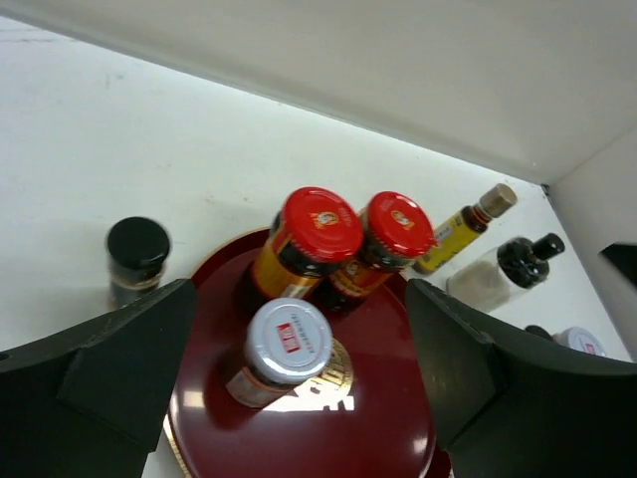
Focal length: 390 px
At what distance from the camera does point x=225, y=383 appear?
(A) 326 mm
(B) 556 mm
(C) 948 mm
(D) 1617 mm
(A) 326 mm
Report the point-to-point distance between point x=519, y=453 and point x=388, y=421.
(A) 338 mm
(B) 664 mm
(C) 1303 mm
(A) 338 mm
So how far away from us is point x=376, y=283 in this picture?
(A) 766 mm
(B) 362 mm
(B) 362 mm
